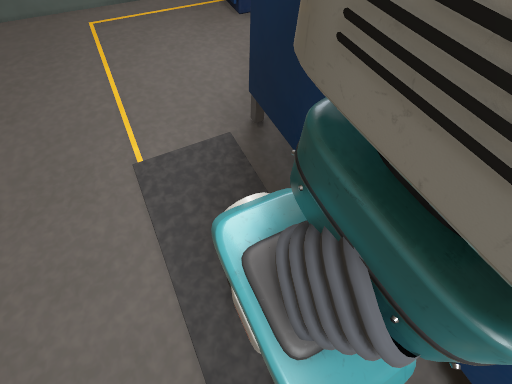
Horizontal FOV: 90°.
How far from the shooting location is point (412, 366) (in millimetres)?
344

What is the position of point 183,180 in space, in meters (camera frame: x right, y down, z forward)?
(-0.393, -0.062, 1.391)

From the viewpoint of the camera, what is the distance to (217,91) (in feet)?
5.963

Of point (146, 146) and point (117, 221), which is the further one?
point (146, 146)

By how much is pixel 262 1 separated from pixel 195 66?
1055 mm

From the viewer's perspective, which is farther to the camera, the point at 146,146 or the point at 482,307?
the point at 146,146

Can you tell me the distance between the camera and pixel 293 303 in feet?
1.054

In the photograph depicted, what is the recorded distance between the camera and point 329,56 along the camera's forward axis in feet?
0.557

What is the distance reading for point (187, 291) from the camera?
3.585 ft

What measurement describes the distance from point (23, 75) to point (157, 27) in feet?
3.547

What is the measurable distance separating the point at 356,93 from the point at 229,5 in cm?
296.0

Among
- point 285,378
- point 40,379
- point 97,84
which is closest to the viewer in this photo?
point 285,378

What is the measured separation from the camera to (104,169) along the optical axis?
142.2cm

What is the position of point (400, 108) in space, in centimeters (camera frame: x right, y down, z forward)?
(7.7, -4.4, 13.7)

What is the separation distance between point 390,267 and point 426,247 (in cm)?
3.2

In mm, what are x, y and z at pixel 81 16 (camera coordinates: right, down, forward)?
(-1551, -1560, 2282)

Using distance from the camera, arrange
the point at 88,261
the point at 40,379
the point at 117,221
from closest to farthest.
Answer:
the point at 40,379 < the point at 88,261 < the point at 117,221

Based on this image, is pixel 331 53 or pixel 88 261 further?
pixel 88 261

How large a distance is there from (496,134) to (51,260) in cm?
149.2

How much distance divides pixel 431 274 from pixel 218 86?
1.897 metres

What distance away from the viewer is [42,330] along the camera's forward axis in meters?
1.006

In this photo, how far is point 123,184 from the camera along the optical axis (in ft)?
4.515

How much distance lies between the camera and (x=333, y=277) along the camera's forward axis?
0.263 meters
